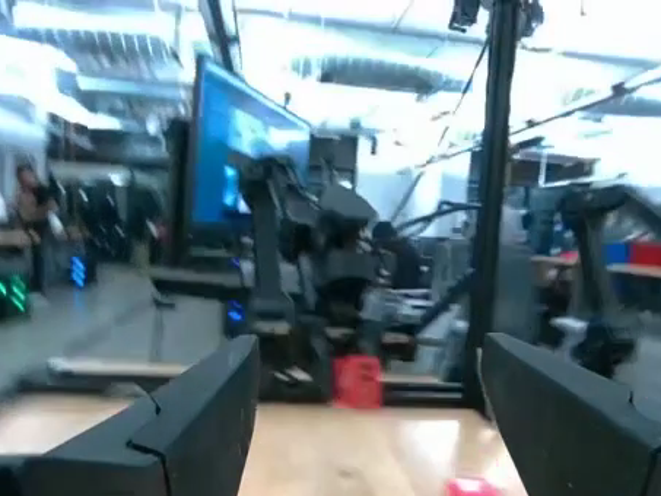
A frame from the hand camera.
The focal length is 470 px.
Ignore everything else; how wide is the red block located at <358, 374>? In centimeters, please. 4.0 cm
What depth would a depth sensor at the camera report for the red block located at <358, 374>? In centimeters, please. 40.9 cm
